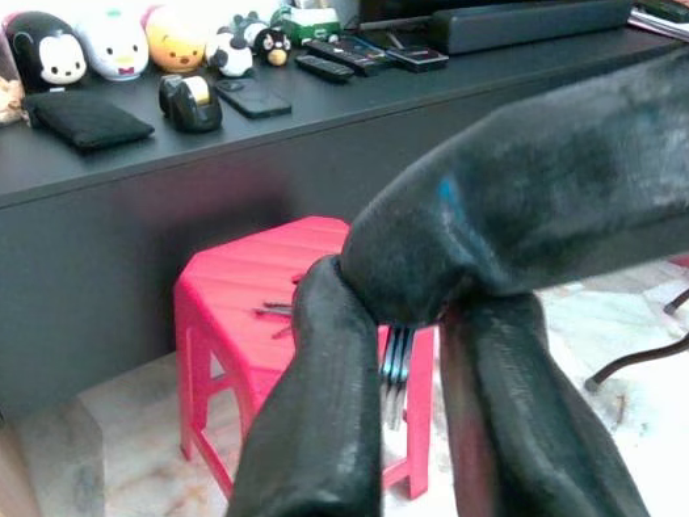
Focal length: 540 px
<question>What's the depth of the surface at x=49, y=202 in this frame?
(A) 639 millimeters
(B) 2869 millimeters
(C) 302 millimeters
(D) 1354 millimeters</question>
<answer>A</answer>
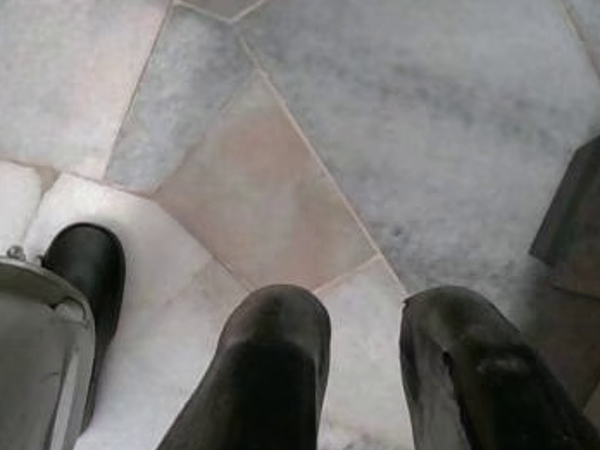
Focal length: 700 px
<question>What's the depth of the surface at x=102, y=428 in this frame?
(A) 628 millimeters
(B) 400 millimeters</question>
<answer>A</answer>
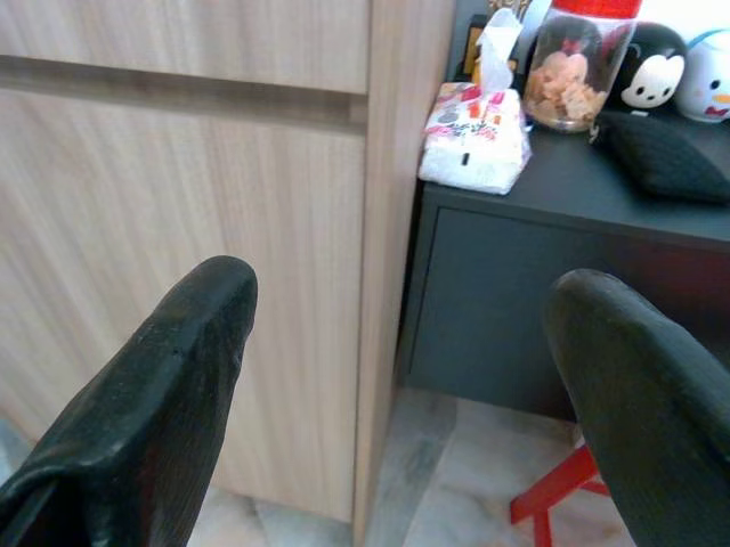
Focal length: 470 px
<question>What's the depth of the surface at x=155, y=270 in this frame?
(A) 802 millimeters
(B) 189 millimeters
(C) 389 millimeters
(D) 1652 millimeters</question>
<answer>C</answer>
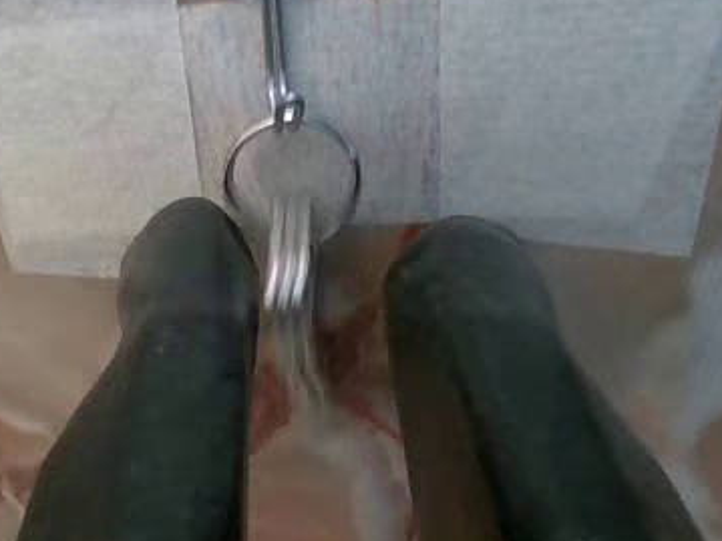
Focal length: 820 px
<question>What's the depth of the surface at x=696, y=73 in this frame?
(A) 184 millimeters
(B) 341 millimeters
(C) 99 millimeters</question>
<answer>C</answer>
